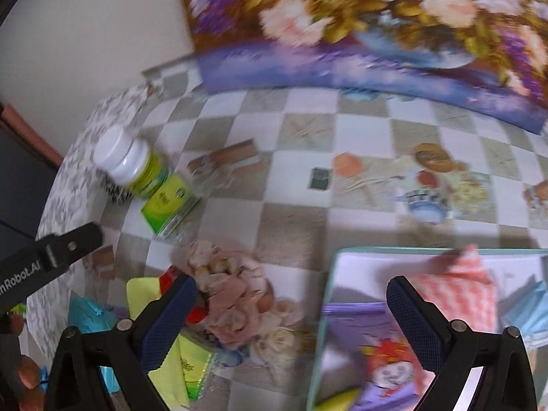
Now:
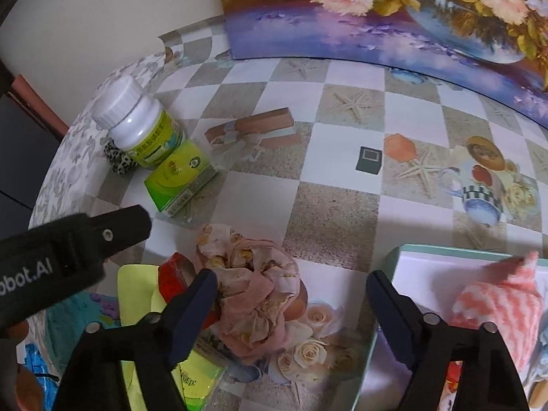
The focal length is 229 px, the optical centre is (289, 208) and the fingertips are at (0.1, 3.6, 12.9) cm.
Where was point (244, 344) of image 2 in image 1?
[228, 333]
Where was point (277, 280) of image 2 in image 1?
[248, 281]
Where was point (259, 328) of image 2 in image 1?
[238, 320]
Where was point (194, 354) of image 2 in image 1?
[190, 345]
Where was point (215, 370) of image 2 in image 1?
[207, 355]
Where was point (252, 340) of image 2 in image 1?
[233, 329]
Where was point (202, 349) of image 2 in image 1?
[197, 340]
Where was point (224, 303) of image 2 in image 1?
[210, 301]
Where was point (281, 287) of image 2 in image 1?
[252, 286]
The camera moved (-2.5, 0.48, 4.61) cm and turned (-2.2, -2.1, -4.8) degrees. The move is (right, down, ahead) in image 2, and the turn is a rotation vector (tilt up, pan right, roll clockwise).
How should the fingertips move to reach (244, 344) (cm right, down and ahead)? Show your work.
In image 1: (228, 333)
Lens distortion: large, but it has little effect on this depth
Corrected for the turn = (228, 333) rotated by (2.2, 2.1, 4.8) degrees = (228, 316)
Shift in y = 316 − 344 = -28 px
Pixels from centre = 316 − 208 = 108 px
Depth = (focal length × move down − pixels from centre × move ahead) / shift = (229 × 0.48 − 108 × 4.61) / (-28) = (109.92 − 497.88) / (-28) = -387.96 / (-28) = 13.9 cm
Right of the camera ≈ -3.1 cm
Down from the camera ≈ 9.6 cm
From the fingertips = (right, down, depth) − fingertips = (-3.1, 9.6, 13.9) − (0.1, 3.6, 12.9) = (-3.2, 6.0, 1.0) cm
Is that point where the fingertips would close? no
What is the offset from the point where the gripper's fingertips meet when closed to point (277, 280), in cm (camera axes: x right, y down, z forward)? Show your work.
In image 1: (248, 281)
Lens distortion: too large to triangulate
Estimated depth ≈ 14.3 cm
Right of the camera = (x − centre x) × depth / focal length = (277 − 289) × 14.3 / 229 = -0.7 cm
Down from the camera = (y − centre y) × depth / focal length = (280 − 208) × 14.3 / 229 = 4.5 cm
From the fingertips = (right, down, depth) − fingertips = (-0.7, 4.5, 14.3) − (0.1, 3.6, 12.9) = (-0.8, 0.9, 1.4) cm
Is that point where the fingertips would close? maybe
